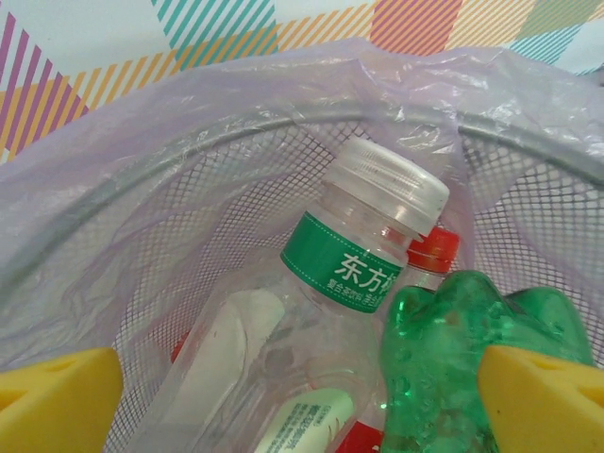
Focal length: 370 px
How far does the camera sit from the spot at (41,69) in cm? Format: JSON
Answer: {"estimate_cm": 27.8}
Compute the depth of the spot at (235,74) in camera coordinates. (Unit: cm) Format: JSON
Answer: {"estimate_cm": 12.5}
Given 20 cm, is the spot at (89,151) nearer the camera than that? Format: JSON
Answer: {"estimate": true}
